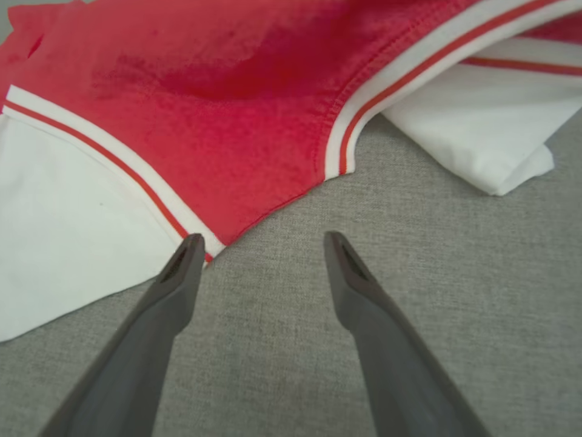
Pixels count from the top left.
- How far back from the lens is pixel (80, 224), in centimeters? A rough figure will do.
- 15 centimeters
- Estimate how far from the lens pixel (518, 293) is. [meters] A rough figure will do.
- 0.15 meters
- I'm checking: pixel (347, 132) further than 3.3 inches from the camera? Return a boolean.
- true
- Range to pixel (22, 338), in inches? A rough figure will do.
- 5 inches
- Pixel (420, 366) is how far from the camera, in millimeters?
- 65 millimeters
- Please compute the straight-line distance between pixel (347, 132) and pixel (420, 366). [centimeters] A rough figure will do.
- 13 centimeters
